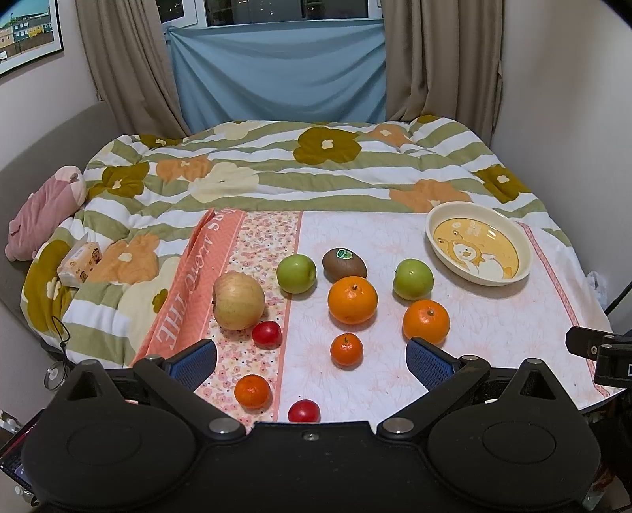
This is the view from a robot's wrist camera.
[request] Please tell me the depth of the brown kiwi located at <344, 263> as seen from the camera.
1) 40 centimeters
2) 82 centimeters
3) 170 centimeters
[reply] 1
[request] What's the depth to the surface at <495, 66>?
1) 34 centimeters
2) 100 centimeters
3) 58 centimeters
[reply] 2
[request] What distance separates the striped flowered quilt located at <277, 173> from the camera?
1) 95 centimeters
2) 184 centimeters
3) 691 centimeters
4) 356 centimeters
[reply] 1
[request] Would you say the surface at <353, 162> is behind the small mandarin located at <347, 350>, depth-wise, from the camera's view?
1) Yes
2) No
[reply] 1
[request] Estimate the distance from the camera to the pale yellow apple located at <238, 301>.
1) 33 centimeters
2) 19 centimeters
[reply] 1
[request] Which is closer to where the photo was taken from, the surface at <337, 148> or the red cherry tomato located at <268, 334>?
1) the red cherry tomato located at <268, 334>
2) the surface at <337, 148>
[reply] 1
[request] What is the distance between the camera and the surface at <417, 71>?
1) 104 centimeters
2) 179 centimeters
3) 61 centimeters
[reply] 1
